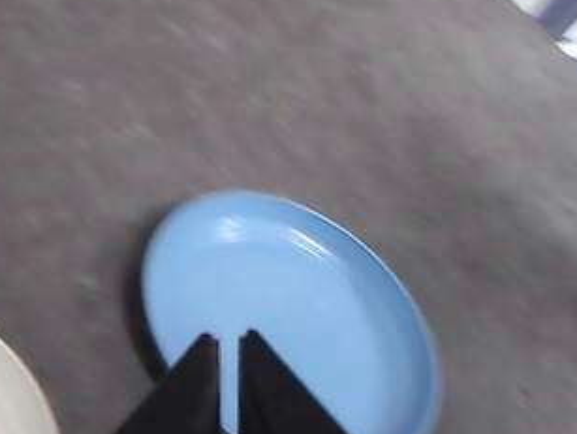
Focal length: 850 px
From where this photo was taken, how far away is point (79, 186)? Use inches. 21.3 inches
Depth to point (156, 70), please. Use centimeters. 66.3 centimeters
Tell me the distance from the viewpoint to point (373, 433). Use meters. 0.520 meters
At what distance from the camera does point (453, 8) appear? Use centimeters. 102.7 centimeters
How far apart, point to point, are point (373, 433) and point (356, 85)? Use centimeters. 37.6 centimeters
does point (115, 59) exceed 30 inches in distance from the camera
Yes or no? no
